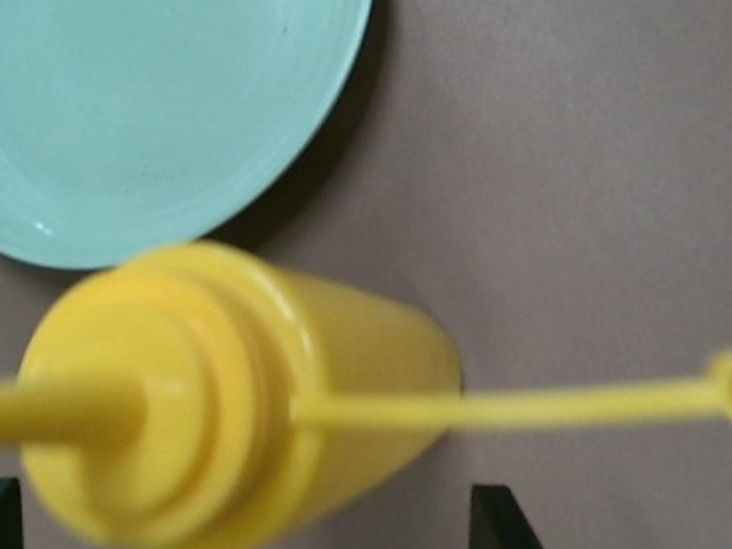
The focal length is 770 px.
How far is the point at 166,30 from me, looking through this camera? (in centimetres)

I'd say 27.2 centimetres.

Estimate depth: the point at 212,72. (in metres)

I'd say 0.265 metres.

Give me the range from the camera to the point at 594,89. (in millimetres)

238 millimetres or so.

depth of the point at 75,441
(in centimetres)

About 10.3 centimetres from the camera.

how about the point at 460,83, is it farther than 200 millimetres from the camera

yes

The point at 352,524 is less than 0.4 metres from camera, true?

yes

